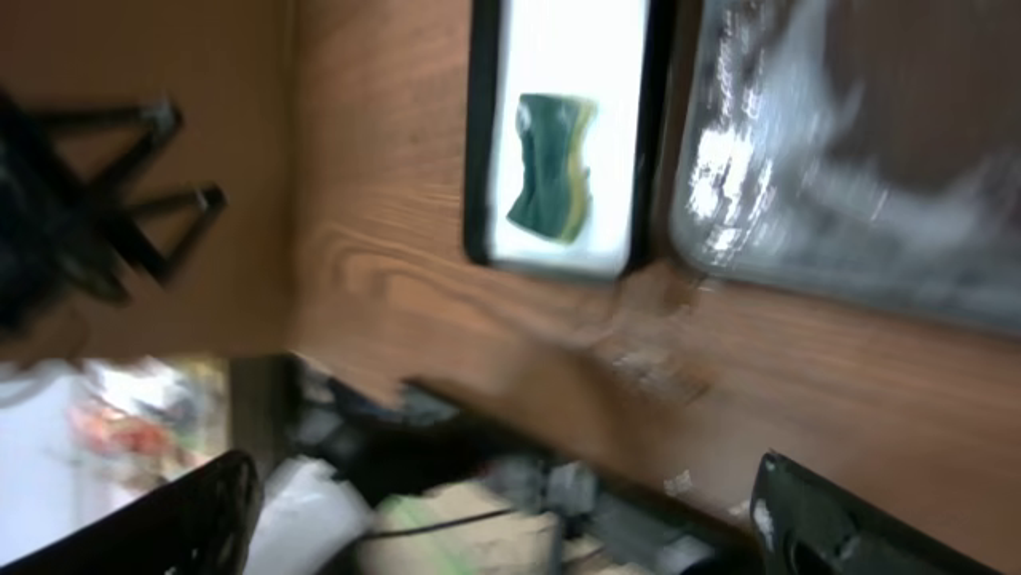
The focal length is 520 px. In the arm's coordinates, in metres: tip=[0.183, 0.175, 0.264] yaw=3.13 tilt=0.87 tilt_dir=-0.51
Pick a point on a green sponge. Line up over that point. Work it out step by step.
Green sponge: at (547, 213)
Where the gripper would land: (867, 332)
Offset right in the image ≈ -0.228 m
Offset up in the image ≈ 0.076 m
Image right, in the arm's axes = (cos(yaw), sin(yaw)) = (cos(3.13), sin(3.13)) = (-1.000, 0.012)
Image up, in the arm's axes = (-sin(yaw), cos(yaw)) = (-0.012, -1.000)
Move = offset right * image right + offset up * image up = -0.228 * (-1.000, 0.012) + 0.076 * (-0.012, -1.000) = (0.227, -0.079) m
Goal = tip + move = (0.183, 0.175) + (0.227, -0.079) = (0.410, 0.096) m
Length of the move = sqrt(0.227^2 + (-0.079)^2) = 0.240 m
Lined up before moving (within 0.02 m)? 0.240 >= 0.02, so no
